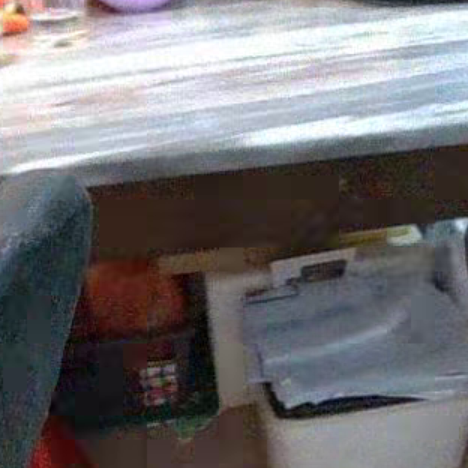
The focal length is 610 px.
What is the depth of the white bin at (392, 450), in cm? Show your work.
Physical span ≈ 29.3 cm
Edge pixels: (267, 449), (463, 451)
Span in pixels = √((463 - 267)² + (451 - 449)²) = 196 px
Depth = focal length × physical span / span in pixels = 610 × 29.3 / 196 = 91.2 cm
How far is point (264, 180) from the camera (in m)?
0.41
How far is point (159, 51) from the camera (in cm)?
59.8
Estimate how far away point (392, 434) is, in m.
0.85
